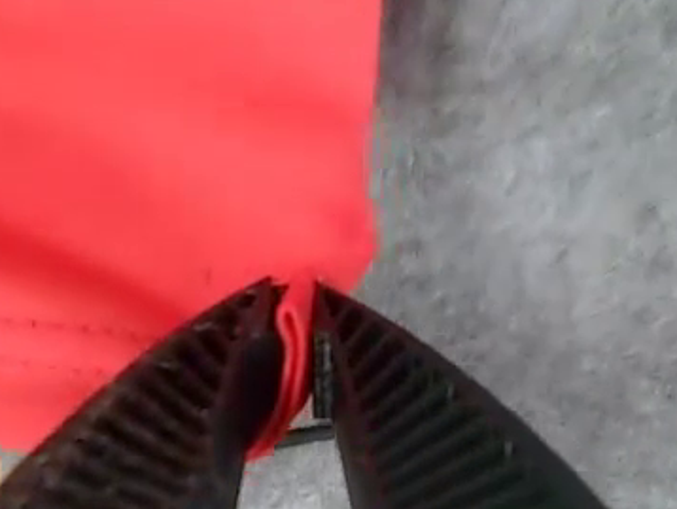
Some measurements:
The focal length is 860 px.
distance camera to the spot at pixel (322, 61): 16cm
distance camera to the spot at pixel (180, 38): 16cm
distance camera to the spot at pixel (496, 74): 18cm
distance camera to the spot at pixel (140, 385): 11cm
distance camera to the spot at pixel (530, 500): 9cm
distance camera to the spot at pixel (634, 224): 19cm
